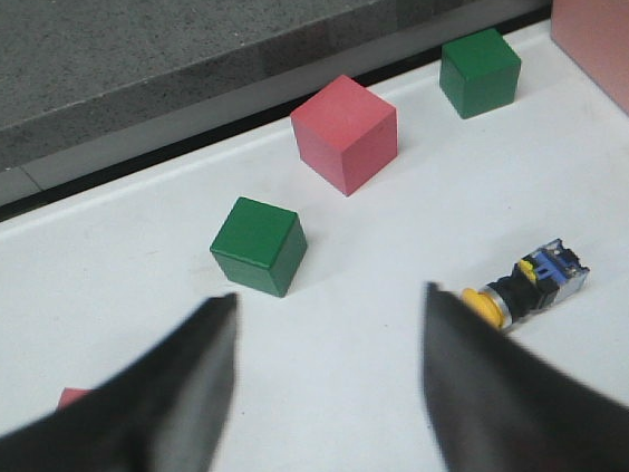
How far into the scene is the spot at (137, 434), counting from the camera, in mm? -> 73 millimeters
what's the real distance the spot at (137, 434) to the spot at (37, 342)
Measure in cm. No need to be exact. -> 40 centimeters
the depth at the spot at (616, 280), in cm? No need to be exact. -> 38 centimeters
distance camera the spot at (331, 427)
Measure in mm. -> 356 millimeters
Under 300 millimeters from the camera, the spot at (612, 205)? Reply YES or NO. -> NO
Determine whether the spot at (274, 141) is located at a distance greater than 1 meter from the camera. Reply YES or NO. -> NO
